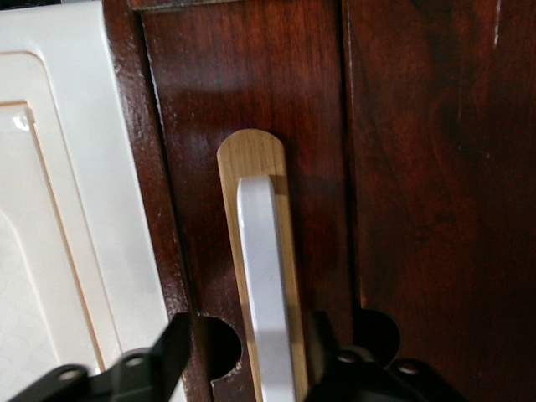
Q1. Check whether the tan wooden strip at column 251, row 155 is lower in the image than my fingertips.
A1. no

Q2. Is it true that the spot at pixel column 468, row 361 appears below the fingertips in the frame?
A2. yes

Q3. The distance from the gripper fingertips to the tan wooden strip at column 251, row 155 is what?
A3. approximately 78 mm

